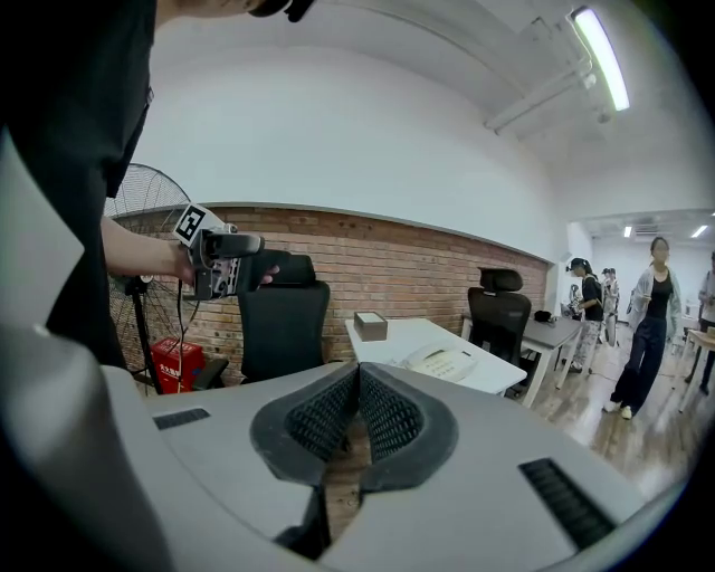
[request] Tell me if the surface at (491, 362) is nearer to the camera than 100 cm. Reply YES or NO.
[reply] YES
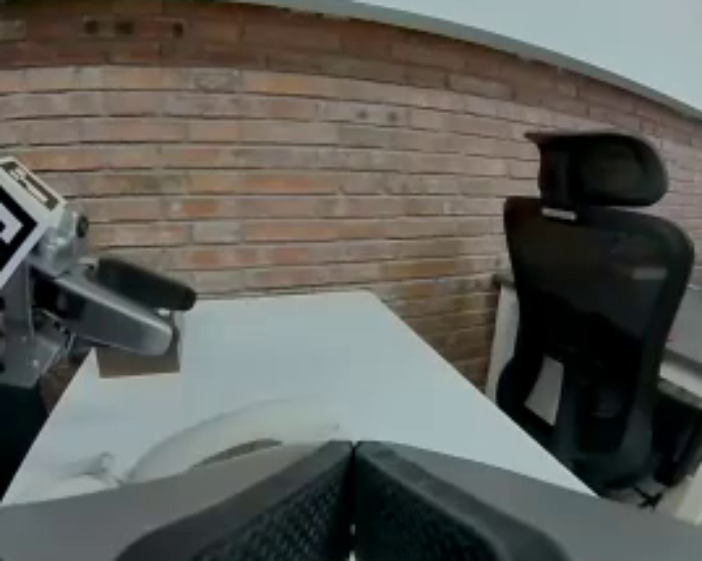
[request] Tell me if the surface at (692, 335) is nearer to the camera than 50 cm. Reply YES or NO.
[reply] NO
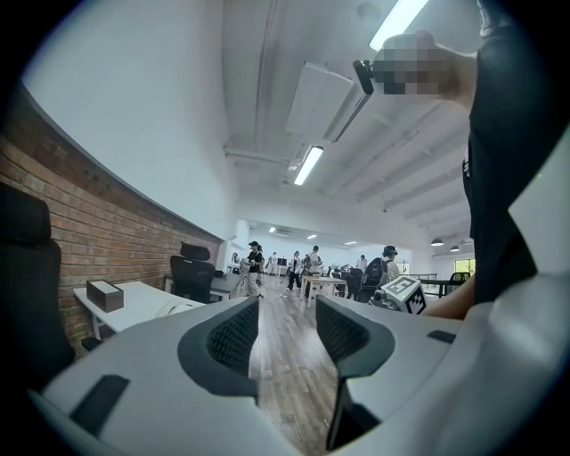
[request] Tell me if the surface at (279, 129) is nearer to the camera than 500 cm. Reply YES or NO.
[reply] YES
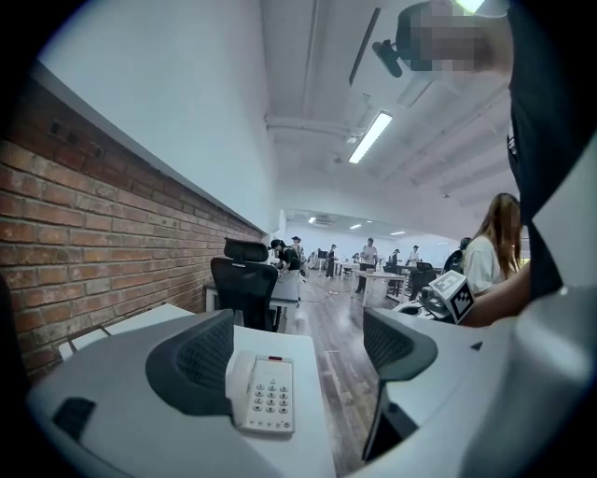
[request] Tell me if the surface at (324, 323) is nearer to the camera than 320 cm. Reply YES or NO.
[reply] YES
